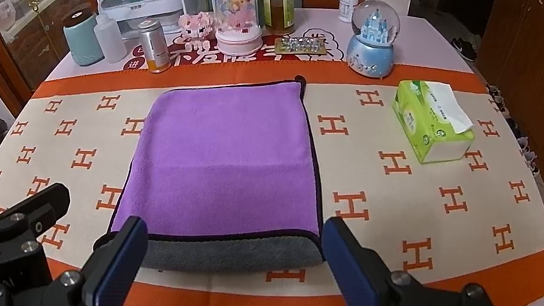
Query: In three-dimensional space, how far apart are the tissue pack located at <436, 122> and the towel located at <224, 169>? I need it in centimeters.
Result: 33.1
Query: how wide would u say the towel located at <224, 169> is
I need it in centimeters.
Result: 29.1
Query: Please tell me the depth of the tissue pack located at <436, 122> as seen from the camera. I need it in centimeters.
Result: 35.0
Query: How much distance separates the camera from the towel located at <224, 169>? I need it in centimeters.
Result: 41.1
